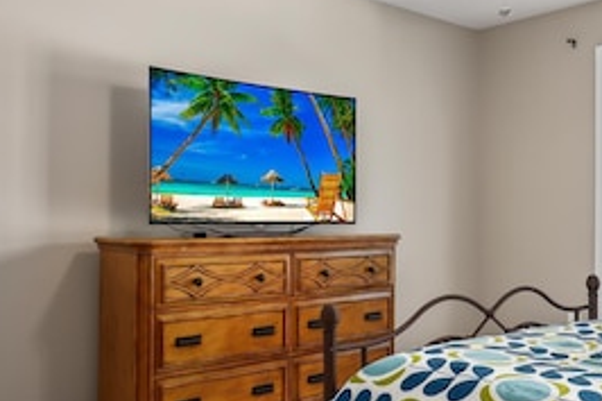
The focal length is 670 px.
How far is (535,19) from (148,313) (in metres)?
3.29

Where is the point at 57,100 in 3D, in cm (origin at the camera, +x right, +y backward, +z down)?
(-107, -299, -44)

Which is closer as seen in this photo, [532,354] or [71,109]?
[532,354]

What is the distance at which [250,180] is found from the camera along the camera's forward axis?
3307mm

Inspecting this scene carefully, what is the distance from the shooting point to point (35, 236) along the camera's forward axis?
2.94 meters

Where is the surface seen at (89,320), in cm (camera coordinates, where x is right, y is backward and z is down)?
(-96, -308, 55)

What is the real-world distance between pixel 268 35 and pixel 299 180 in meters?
0.84

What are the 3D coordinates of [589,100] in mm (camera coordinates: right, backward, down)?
(1815, -4177, -626)

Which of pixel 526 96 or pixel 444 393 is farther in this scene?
pixel 526 96

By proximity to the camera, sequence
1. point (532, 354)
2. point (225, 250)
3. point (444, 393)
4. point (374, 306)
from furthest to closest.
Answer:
point (374, 306), point (225, 250), point (532, 354), point (444, 393)

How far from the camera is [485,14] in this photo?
4.44 metres

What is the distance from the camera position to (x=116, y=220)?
317 centimetres

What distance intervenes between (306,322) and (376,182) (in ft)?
4.17

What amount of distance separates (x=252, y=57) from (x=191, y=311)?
4.89 feet

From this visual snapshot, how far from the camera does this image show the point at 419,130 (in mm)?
4445

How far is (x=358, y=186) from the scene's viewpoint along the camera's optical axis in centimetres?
408

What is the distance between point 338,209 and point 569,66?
6.16 ft

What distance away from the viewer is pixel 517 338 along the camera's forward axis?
7.47ft

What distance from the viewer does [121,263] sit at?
2.86 meters

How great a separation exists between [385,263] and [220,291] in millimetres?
1020

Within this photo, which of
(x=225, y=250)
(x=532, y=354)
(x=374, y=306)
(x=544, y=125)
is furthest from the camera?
(x=544, y=125)

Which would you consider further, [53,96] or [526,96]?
[526,96]

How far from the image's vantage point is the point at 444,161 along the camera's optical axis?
15.1 feet
